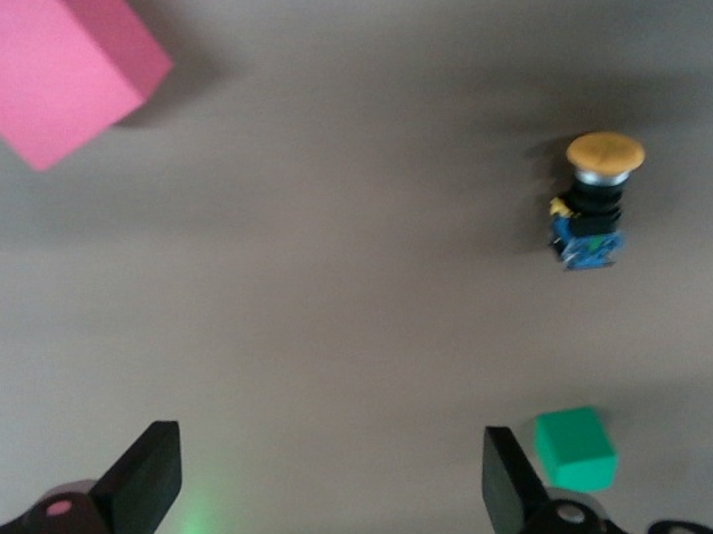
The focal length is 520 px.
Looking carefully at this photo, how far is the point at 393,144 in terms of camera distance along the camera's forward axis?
29.1 cm

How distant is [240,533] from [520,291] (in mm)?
385

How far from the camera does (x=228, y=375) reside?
1.284ft

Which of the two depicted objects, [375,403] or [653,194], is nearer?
[653,194]

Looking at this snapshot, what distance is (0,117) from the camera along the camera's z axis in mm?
208

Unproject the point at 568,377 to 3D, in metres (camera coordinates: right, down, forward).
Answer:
(0.176, 0.092, 0.425)

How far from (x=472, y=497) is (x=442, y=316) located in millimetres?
258

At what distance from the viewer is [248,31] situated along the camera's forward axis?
0.250m

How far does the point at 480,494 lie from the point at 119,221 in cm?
43.1

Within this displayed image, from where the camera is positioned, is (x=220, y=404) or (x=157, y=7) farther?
(x=220, y=404)

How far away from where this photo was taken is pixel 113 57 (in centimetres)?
20.1

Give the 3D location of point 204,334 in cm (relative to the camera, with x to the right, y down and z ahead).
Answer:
(-10.7, 4.7, 36.5)

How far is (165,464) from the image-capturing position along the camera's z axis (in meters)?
0.142

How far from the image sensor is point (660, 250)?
35.3 cm

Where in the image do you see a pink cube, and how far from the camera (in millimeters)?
[49,55], 195 millimeters

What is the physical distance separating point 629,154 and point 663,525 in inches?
9.04

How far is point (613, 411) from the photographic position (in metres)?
0.457

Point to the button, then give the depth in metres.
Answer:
(596,201), 0.291 metres

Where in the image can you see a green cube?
(576, 448)

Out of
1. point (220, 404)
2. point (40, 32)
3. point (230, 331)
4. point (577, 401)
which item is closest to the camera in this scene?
point (40, 32)
